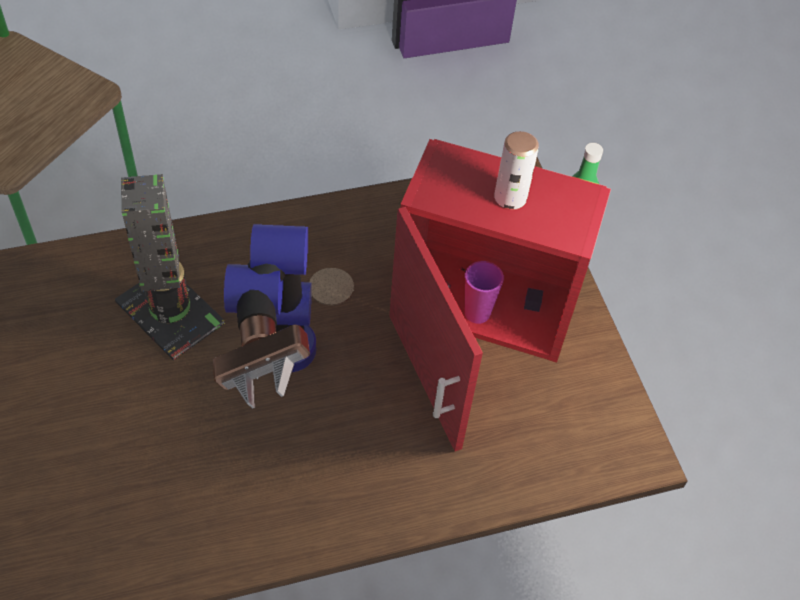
Q1. What's the distance between the coaster at x=331, y=286 and the block at x=533, y=299?
A1. approx. 38cm

Q2. Give an estimate of the distance between the can at x=516, y=169 and the box at x=150, y=231.
A2. approx. 59cm

Q3. Depth check: which is nearer the camera, the box at x=150, y=231 or the coaster at x=331, y=286?
A3. the box

